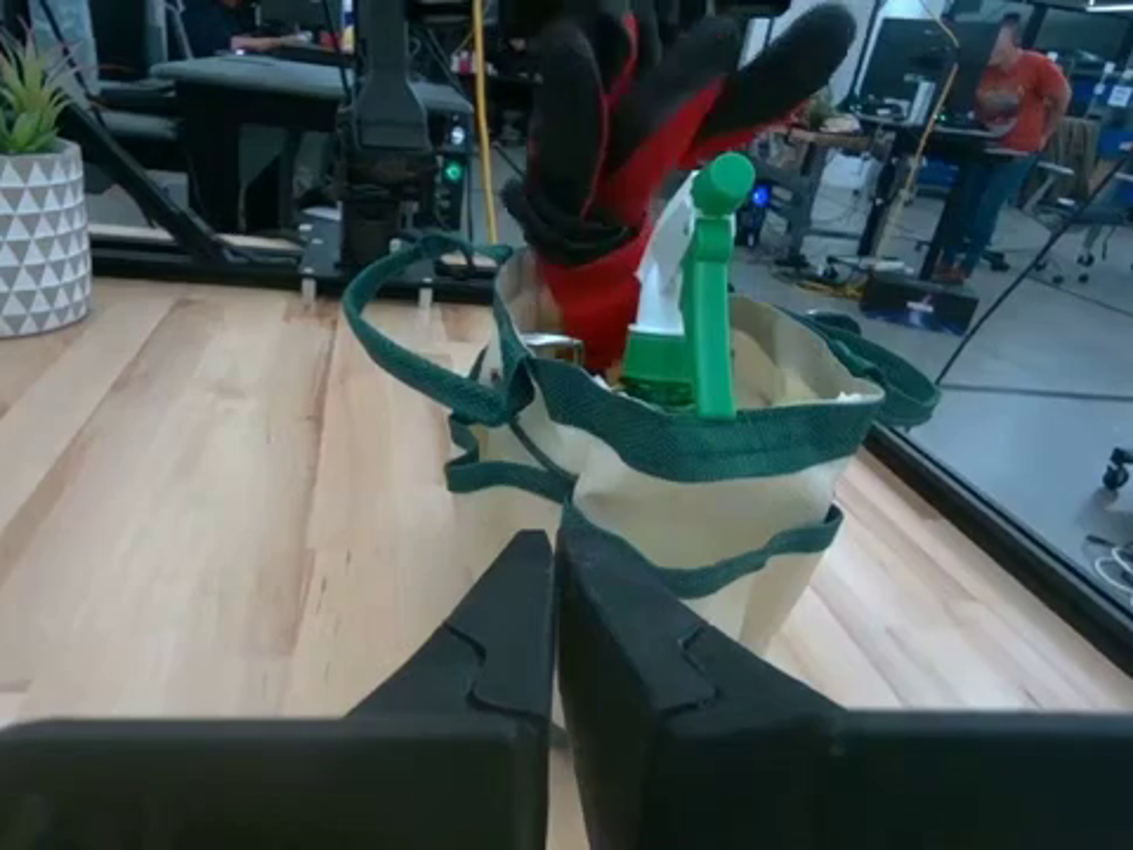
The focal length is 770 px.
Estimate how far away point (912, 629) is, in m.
0.375
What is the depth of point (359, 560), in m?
0.370
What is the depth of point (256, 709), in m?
0.283
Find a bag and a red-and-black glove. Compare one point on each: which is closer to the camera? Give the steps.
Bag: at (706, 492), depth ~ 20.8 cm
Red-and-black glove: at (647, 107), depth ~ 24.7 cm
Comparison: 20.8 < 24.7
Closer: bag
